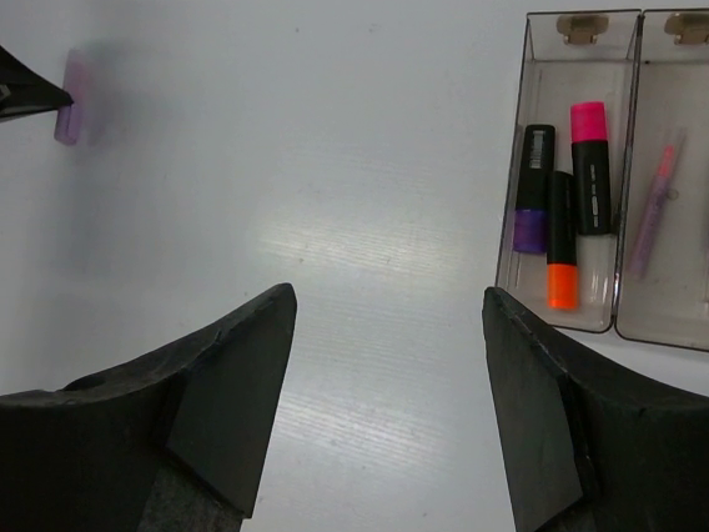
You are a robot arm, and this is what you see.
**Keeping the purple highlighter at 537,166 visible while masking the pink highlighter at 650,220, from which side of the image should a card slide in: right or left?**
right

**One person says the pink highlighter at 650,220 is left of the purple highlighter at 537,166 in the camera view; another says right. Which word did the mistaken person use: left or right?**
left

